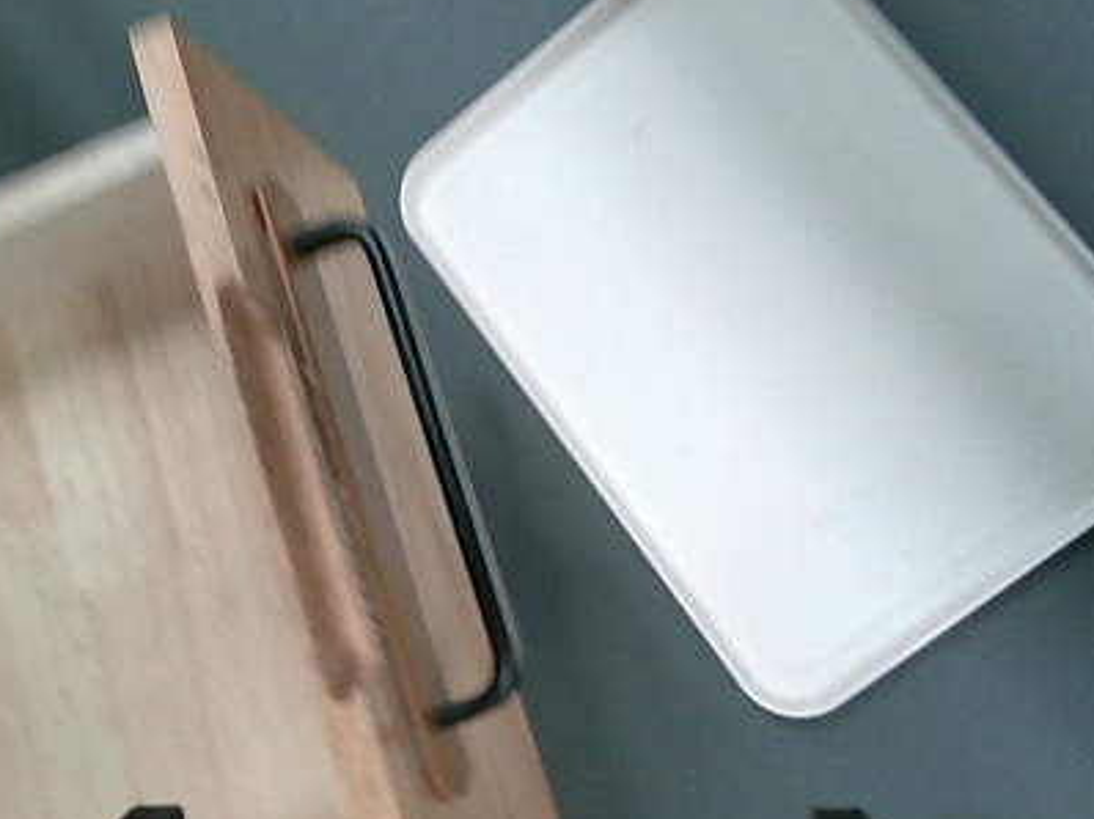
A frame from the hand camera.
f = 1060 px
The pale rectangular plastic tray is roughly 27.2 centimetres across.
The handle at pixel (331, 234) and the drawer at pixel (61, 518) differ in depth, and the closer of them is the handle.
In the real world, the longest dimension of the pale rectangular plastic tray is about 38.6 centimetres.
